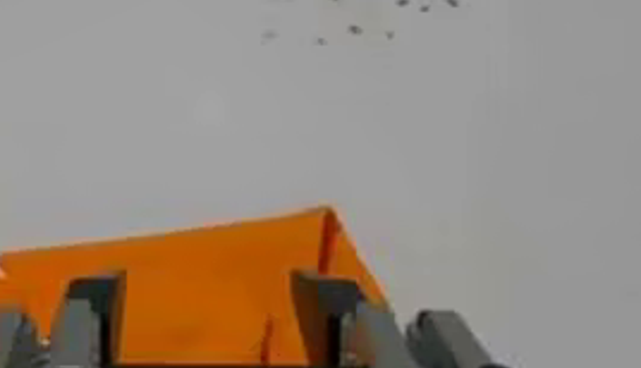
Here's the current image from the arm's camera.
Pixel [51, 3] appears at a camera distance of 50.0 cm.
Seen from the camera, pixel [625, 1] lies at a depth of 48.0 cm.
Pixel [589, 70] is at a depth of 43.7 cm.
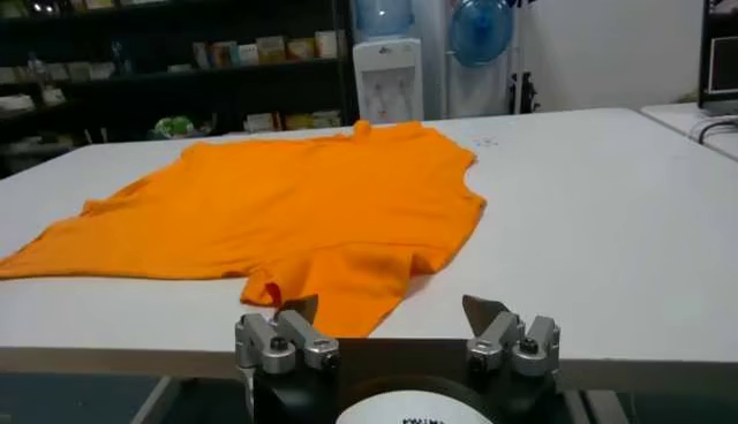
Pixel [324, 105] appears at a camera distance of 210.8 cm.
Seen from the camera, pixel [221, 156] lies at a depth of 70.1 cm.
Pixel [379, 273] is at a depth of 33.6 cm.
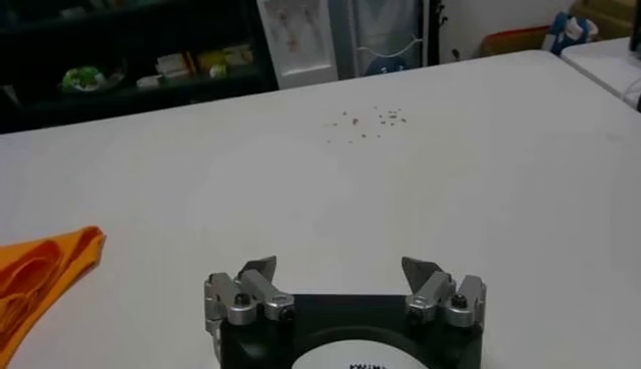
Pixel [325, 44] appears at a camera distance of 150.7 cm.
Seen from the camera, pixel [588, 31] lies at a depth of 144.4 cm.
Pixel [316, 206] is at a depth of 36.7 cm.
